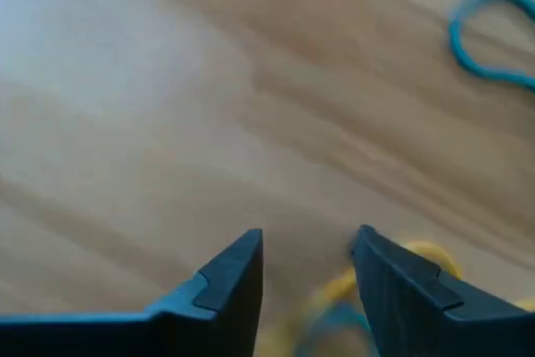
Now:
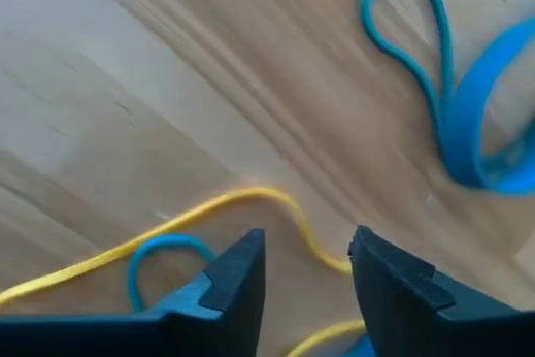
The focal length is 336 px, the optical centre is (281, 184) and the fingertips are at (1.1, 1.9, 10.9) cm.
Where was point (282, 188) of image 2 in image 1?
[426, 240]
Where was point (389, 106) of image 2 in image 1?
[516, 133]
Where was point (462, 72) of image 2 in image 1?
out of view
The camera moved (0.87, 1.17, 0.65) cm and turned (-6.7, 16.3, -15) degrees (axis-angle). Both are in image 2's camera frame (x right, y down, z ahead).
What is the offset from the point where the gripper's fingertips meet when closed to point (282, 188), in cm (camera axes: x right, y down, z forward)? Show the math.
In image 1: (426, 240)
Lens distortion: small
Without the rotation = (426, 240) rotated by (6.7, -16.3, 15) degrees = (310, 219)
Parallax in y = 219 - 188 = 31 px
Pixels from centre = 219 - 184 = 35 px
Depth = (focal length * move down - pixels from centre * move ahead) / parallax = (336 * 1.17 - 35 * 0.65) / 31 = (393.12 - 22.75) / 31 = 370.37 / 31 = 11.9 cm
Right of the camera = (x - centre x) * depth / focal length = (282 - 281) * 11.9 / 336 = 0.0 cm
Down from the camera = (y - centre y) * depth / focal length = (188 - 184) * 11.9 / 336 = 0.1 cm
Offset = (right, down, depth) - fingertips = (0.0, 0.1, 11.9) - (1.1, 1.9, 10.9) = (-1.1, -1.8, 1.0) cm
Between the fingers? no
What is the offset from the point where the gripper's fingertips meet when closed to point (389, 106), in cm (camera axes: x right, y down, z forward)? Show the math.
In image 1: (516, 133)
Lens distortion: small
Without the rotation = (516, 133) rotated by (6.7, -16.3, 15) degrees = (406, 146)
Parallax in y = 146 - 106 = 40 px
Pixels from centre = 146 - 184 = -38 px
Depth = (focal length * move down - pixels from centre * move ahead) / parallax = (336 * 1.17 - (-38) * 0.65) / 40 = (393.12 - (-24.7)) / 40 = 417.82 / 40 = 10.4 cm
Right of the camera = (x - centre x) * depth / focal length = (389 - 281) * 10.4 / 336 = 3.3 cm
Down from the camera = (y - centre y) * depth / focal length = (106 - 184) * 10.4 / 336 = -2.4 cm
Offset = (right, down, depth) - fingertips = (3.3, -2.4, 10.4) - (1.1, 1.9, 10.9) = (2.2, -4.3, -0.5) cm
Between the fingers? no
